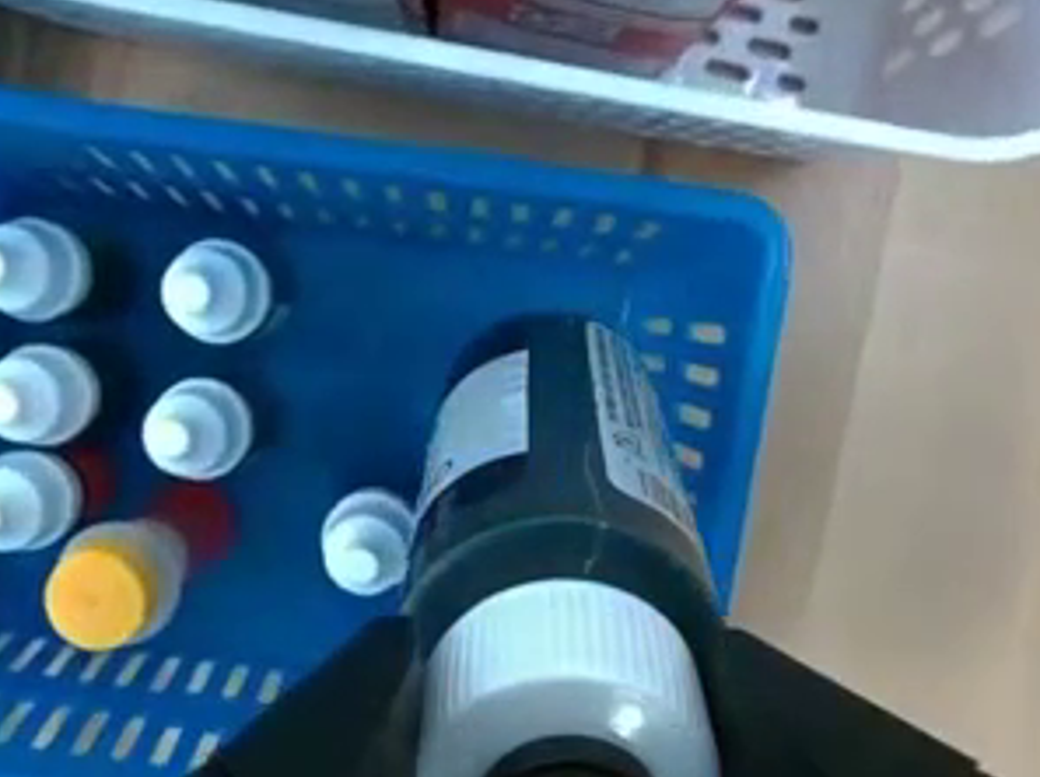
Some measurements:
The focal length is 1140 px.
Q: If you pan a magnifier downward starting at the photo's top edge, which of the dark bottle located at 544,481 or the white cap located at 548,673 does it pass over first?
A. the white cap
B. the dark bottle
A: B. the dark bottle
Q: Would nudging the white cap located at 548,673 leftward in the camera's view give it more room from the yellow cap located at 113,582?
A. no
B. yes
A: A. no
Q: If the yellow cap located at 113,582 were nudged away from the picture's centre line, which way would it travel, left or right?
A. right
B. left
A: B. left
